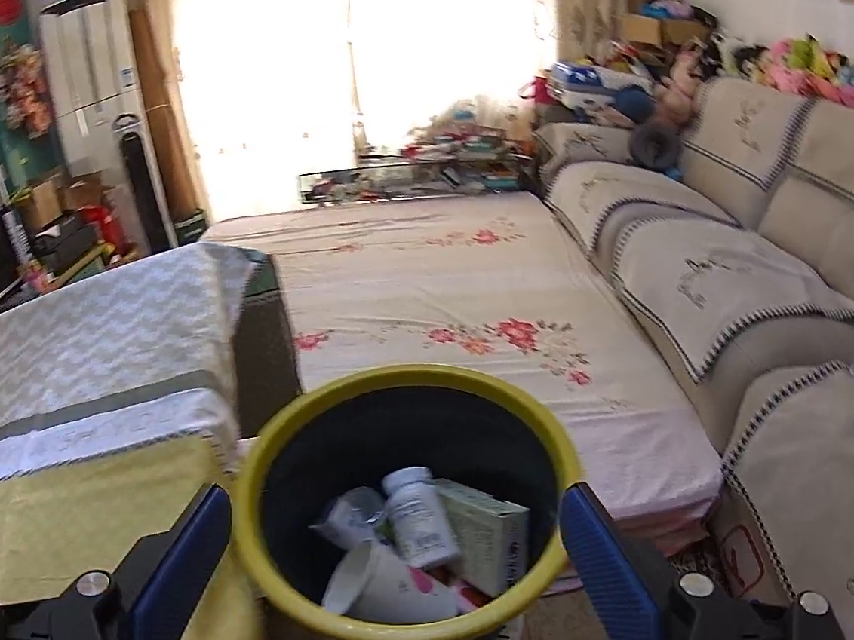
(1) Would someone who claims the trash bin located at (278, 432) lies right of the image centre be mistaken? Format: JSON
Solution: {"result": "yes"}
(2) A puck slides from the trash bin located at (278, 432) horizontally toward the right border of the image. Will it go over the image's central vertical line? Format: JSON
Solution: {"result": "yes"}
